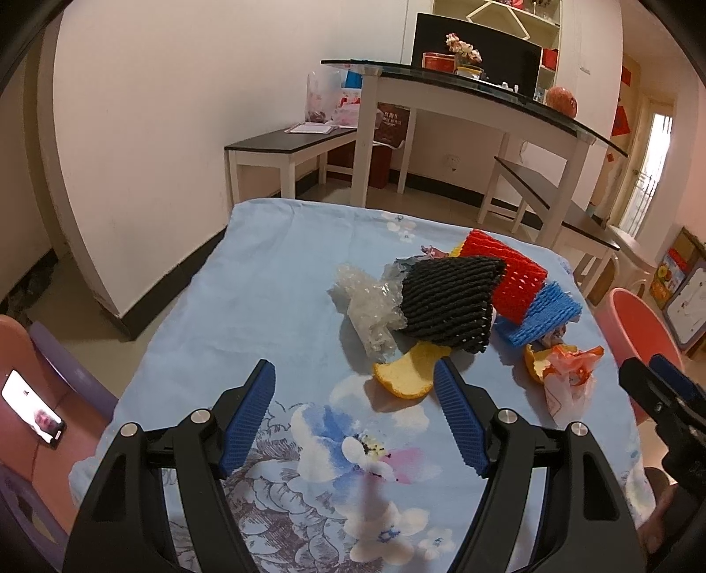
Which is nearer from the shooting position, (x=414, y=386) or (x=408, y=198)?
(x=414, y=386)

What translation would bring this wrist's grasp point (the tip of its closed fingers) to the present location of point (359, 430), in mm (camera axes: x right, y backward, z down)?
(4, -38, 62)

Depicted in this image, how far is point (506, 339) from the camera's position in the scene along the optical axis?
231 mm

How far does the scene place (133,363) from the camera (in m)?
0.62

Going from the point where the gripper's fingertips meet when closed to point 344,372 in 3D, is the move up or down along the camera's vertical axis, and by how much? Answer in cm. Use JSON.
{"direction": "down", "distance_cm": 2.9}

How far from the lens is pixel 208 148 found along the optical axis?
78.2cm

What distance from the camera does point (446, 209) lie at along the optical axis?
1.63 meters

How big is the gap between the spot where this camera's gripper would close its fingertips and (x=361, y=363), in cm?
8.5

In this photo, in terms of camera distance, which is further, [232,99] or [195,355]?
[232,99]

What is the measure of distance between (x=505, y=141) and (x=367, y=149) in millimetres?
1172

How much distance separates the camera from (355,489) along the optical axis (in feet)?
0.45

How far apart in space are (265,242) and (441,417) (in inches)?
10.49

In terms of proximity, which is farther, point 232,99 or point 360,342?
point 232,99

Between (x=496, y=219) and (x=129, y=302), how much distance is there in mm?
2017

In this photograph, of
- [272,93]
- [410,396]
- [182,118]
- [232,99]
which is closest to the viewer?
[410,396]

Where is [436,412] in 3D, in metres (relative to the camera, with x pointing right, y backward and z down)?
(0.061, -0.183, 0.092)

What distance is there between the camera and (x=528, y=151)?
1353 mm

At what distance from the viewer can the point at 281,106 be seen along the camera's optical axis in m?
1.07

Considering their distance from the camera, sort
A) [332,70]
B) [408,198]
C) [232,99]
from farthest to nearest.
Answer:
[408,198] > [332,70] > [232,99]

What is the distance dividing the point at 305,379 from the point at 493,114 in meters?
0.70

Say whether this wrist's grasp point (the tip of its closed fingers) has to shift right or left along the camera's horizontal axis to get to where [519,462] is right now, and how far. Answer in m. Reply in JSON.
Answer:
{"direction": "right", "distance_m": 0.044}

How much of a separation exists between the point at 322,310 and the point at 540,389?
22.2cm

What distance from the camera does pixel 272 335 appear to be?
22.3cm

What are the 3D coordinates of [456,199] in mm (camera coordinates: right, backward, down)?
(727, -1766, -648)

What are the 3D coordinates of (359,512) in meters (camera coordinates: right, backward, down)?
(0.003, -0.124, 0.135)

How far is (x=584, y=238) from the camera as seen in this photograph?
63.9 centimetres

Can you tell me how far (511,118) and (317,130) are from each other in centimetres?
90.2
